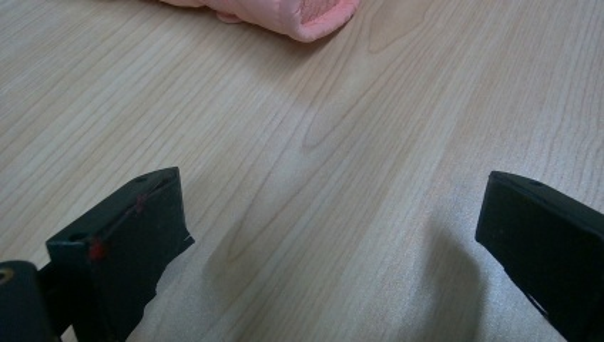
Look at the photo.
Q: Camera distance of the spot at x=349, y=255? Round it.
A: Roughly 10 centimeters from the viewpoint.
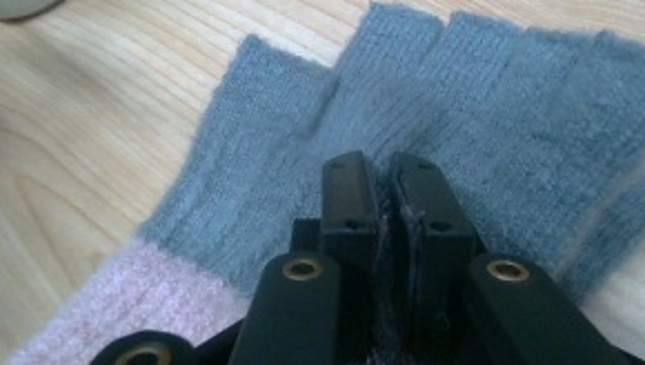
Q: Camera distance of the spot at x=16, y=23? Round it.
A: Roughly 21 centimeters from the viewpoint.
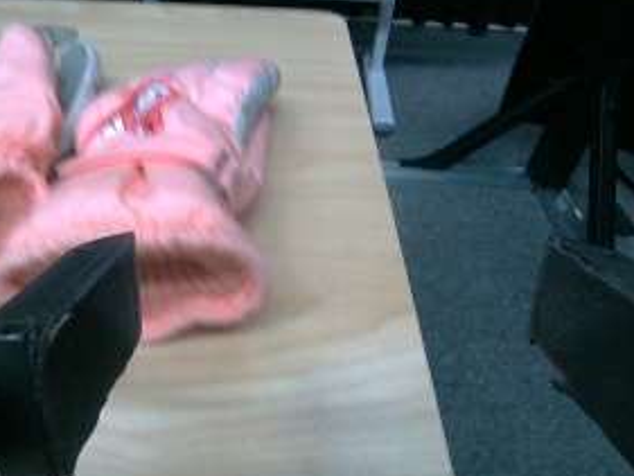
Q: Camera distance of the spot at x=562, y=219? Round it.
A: Roughly 122 centimeters from the viewpoint.
